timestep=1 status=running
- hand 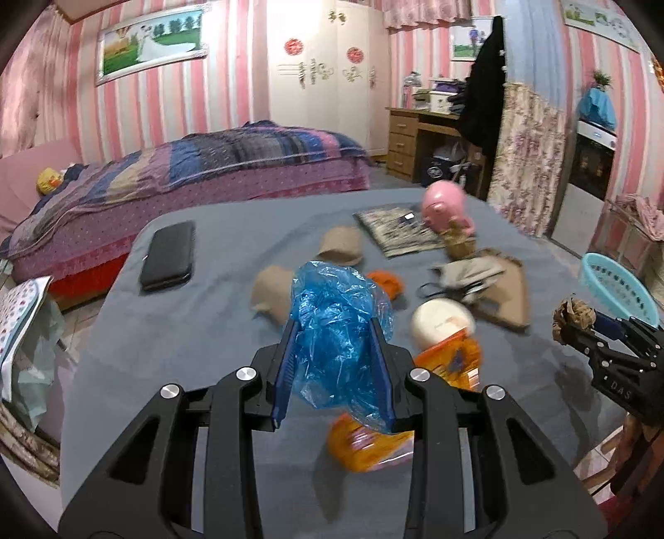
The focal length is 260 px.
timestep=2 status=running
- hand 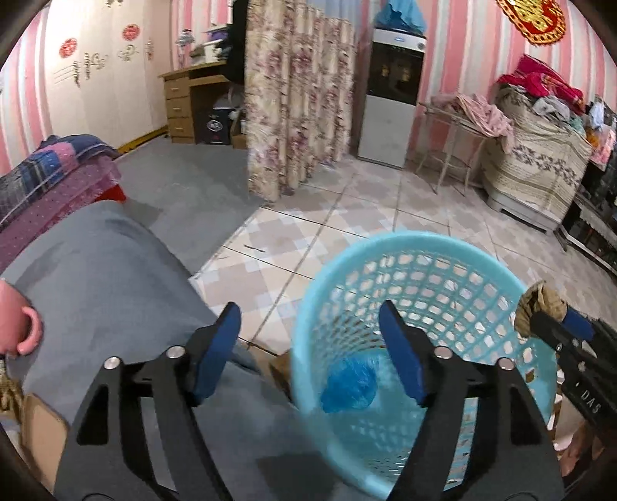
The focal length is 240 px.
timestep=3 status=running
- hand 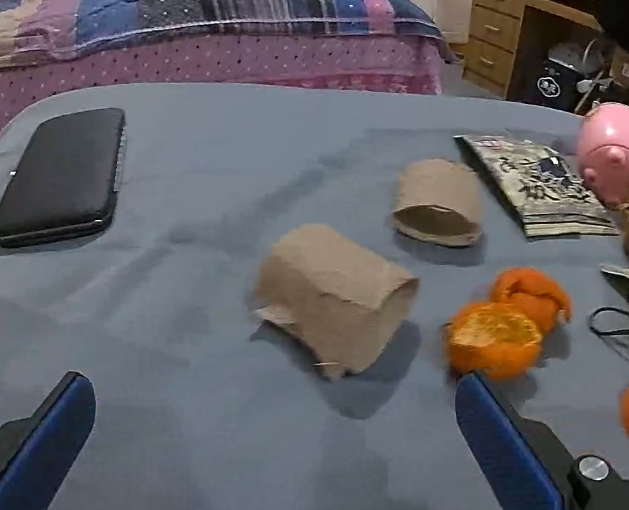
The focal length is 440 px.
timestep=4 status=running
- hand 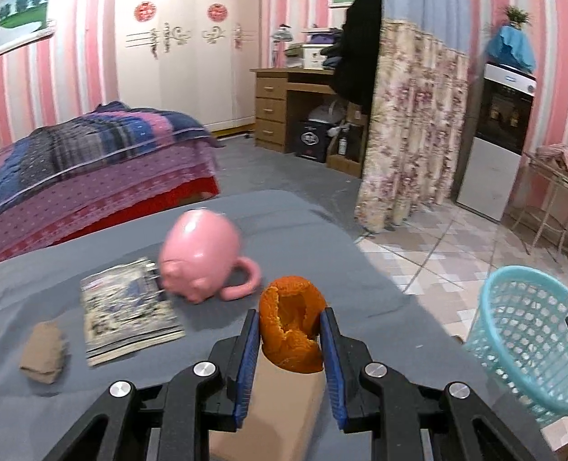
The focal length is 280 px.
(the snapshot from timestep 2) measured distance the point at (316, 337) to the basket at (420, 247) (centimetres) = 14.8
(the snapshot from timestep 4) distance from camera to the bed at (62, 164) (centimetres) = 78.0
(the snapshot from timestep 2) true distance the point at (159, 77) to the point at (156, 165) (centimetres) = 93.5
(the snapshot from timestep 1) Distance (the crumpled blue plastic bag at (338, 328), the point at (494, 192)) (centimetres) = 130.9
